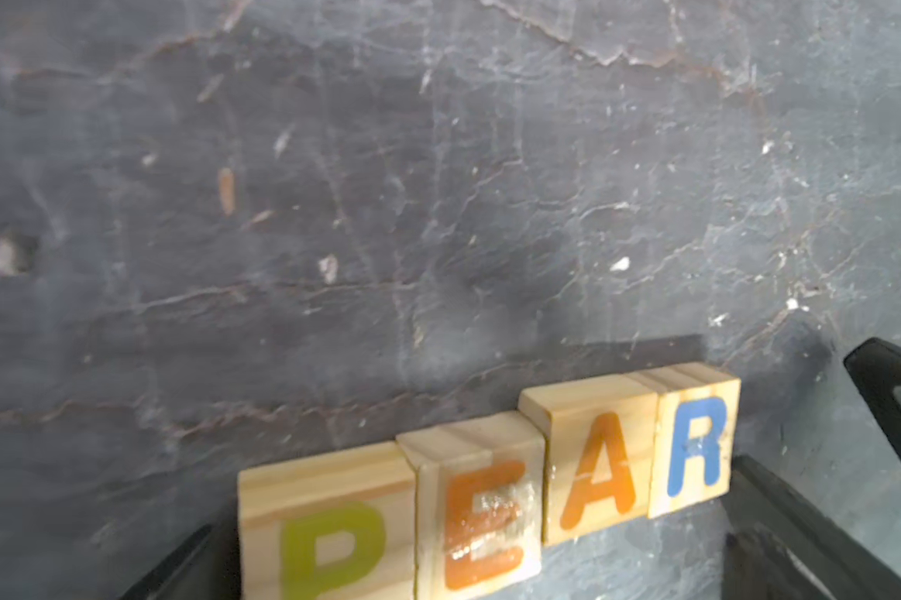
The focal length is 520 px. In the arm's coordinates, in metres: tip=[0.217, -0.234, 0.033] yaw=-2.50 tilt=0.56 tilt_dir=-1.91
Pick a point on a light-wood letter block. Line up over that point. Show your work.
Light-wood letter block: at (595, 415)
Going straight down, the gripper lands at: (458, 534)
Gap right in the picture ≈ 0.033 m
Gap up in the picture ≈ 0.017 m
Picture right, in the arm's axes = (cos(yaw), sin(yaw)) = (cos(-2.50), sin(-2.50)) = (-0.801, -0.598)
Picture up, in the arm's axes = (-sin(yaw), cos(yaw)) = (0.598, -0.801)
Move = gap right * picture right + gap up * picture up = 0.033 * (-0.801, -0.598) + 0.017 * (0.598, -0.801) = (-0.016, -0.033) m
New position = tip + move = (0.217, -0.234) + (-0.016, -0.033) = (0.201, -0.267) m
Distance to move = sqrt((-0.016)^2 + (-0.033)^2) = 0.037 m
Already lined up (within 0.02 m)? 0.037 >= 0.02, so no
